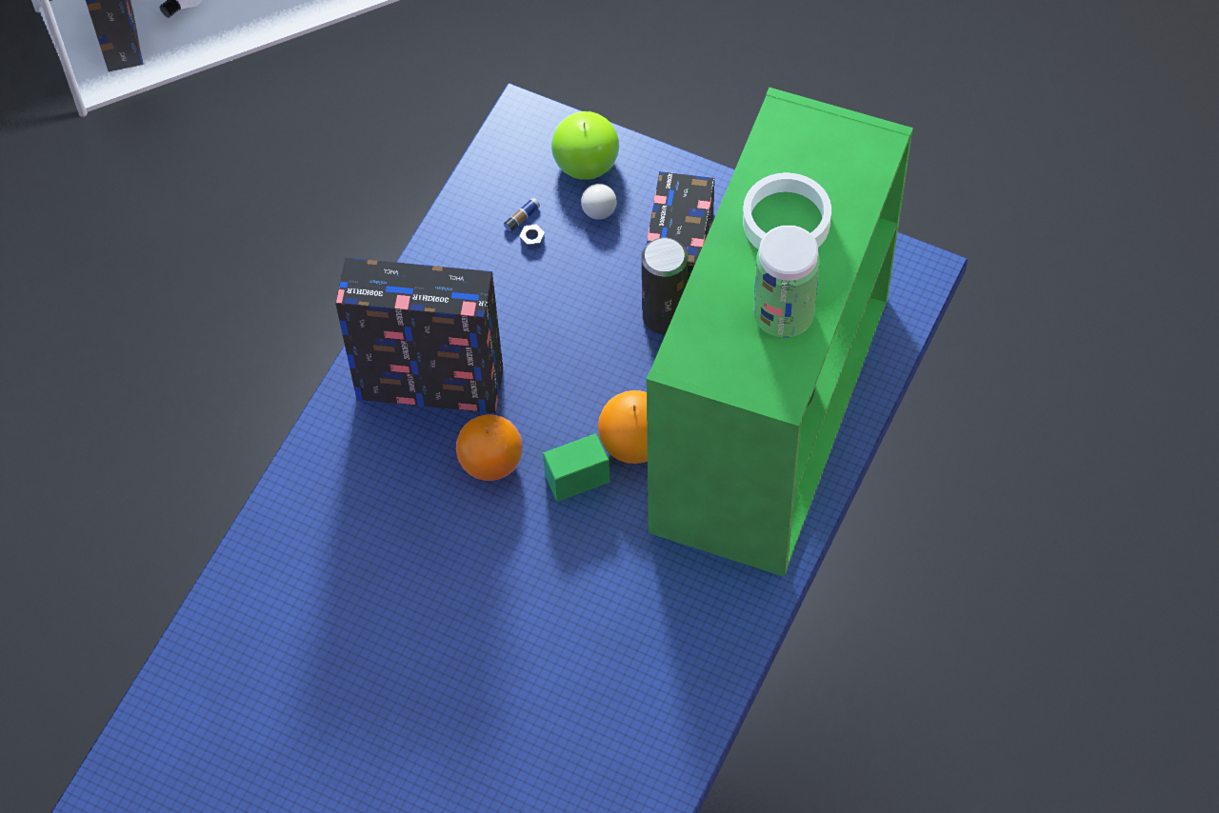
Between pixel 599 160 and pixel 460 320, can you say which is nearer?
pixel 460 320

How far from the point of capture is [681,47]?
4.065 meters

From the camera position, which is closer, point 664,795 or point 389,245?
point 664,795

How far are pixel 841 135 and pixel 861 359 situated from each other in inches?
13.56

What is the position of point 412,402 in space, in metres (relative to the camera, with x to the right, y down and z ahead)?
(-0.228, -0.005, 2.862)

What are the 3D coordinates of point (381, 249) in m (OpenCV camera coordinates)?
(-0.359, -0.246, 3.878)

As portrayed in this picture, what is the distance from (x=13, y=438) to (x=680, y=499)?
1.428 m

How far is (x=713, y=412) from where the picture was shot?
2491mm

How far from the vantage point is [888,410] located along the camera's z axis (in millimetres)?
2853

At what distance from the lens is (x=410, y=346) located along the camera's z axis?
2751 mm

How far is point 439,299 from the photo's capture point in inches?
105.91

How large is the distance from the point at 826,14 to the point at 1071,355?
29.46 inches

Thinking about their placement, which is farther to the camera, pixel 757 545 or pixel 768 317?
pixel 757 545

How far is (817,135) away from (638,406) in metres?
0.374

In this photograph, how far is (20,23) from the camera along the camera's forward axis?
4118 mm

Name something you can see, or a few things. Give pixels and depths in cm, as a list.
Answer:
- block (576,467): 276.1 cm
- battery (521,214): 298.3 cm

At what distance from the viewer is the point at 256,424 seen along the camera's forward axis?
372.6cm

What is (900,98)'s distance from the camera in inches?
157.65
